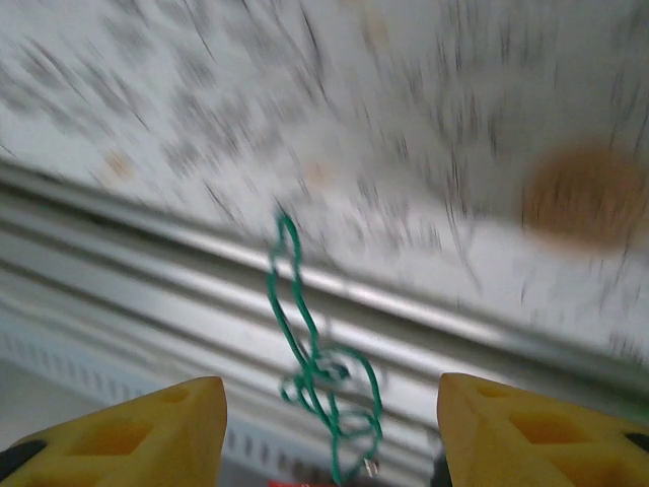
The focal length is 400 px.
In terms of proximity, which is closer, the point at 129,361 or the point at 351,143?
the point at 351,143

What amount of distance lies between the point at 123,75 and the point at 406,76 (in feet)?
0.389

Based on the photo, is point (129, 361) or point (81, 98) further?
point (129, 361)

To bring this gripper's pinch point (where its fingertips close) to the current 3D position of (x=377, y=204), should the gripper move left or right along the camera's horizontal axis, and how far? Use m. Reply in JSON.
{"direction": "right", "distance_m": 0.018}

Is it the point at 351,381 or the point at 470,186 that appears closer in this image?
the point at 470,186

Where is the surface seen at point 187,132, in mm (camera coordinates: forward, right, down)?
(167, -59, -47)

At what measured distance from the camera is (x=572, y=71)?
4.64 inches

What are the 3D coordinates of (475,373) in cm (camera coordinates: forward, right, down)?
(16.6, 6.2, 5.5)

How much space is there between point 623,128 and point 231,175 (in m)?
0.140

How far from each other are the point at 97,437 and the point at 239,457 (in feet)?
0.667

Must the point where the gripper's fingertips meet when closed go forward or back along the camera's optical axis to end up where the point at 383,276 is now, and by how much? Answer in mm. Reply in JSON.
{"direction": "forward", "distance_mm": 71}

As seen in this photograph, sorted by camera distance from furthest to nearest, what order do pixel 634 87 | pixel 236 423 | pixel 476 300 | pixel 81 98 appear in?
pixel 236 423 → pixel 81 98 → pixel 476 300 → pixel 634 87

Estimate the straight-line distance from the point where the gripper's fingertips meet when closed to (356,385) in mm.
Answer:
103

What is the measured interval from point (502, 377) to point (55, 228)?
0.236 m

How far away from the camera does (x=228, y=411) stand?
0.753 ft

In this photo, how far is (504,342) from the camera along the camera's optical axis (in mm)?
159

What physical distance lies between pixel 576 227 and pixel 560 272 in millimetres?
17

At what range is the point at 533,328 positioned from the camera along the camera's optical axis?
0.153 m

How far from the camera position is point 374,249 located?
161mm

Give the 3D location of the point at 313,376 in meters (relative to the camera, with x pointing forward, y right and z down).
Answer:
(0.197, -0.007, 0.066)

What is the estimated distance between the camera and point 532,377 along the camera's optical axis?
0.161 metres

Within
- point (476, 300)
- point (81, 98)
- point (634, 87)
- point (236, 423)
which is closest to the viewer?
point (634, 87)

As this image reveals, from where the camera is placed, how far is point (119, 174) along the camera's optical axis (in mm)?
187

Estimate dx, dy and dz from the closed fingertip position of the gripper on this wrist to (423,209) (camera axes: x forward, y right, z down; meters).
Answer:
(0.055, 0.035, -0.048)

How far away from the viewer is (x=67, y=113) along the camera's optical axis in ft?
0.599

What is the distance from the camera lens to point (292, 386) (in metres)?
0.204

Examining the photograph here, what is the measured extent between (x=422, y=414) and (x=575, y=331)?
0.078 m
